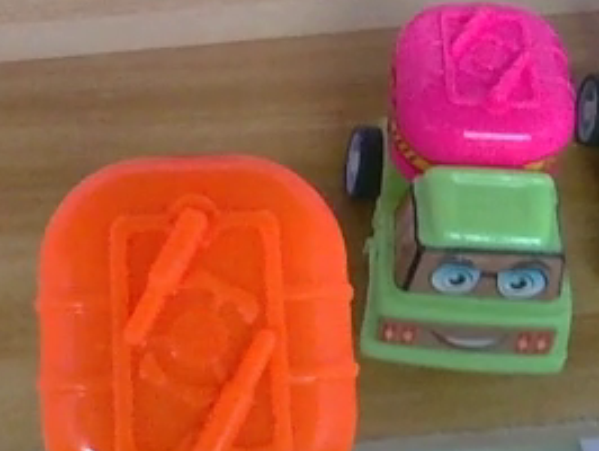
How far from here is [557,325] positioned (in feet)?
0.435

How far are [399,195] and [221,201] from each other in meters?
0.068

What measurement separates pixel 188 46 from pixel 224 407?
4.54 inches

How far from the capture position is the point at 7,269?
14.8 cm

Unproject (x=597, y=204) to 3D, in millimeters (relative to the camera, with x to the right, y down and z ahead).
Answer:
(51, -4, 160)

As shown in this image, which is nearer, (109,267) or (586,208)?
(109,267)

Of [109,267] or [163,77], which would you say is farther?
[163,77]

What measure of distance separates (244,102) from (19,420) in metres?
0.070

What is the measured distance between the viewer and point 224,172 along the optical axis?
7.3 centimetres

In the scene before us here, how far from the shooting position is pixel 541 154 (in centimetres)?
12.8

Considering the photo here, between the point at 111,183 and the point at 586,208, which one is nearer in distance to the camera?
the point at 111,183

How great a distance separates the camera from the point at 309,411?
70mm

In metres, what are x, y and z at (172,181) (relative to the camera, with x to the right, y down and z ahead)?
(-0.011, -0.004, 0.072)

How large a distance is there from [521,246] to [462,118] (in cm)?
1.9

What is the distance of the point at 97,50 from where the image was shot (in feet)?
0.555

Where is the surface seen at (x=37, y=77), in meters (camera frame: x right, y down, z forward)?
(-0.051, -0.029, 0.166)

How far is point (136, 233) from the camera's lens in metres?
0.070

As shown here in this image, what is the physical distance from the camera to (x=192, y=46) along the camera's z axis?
0.560ft

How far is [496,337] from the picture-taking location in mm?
134

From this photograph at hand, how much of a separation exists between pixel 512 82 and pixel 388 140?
2.2 centimetres

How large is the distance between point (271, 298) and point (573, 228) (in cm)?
10.0
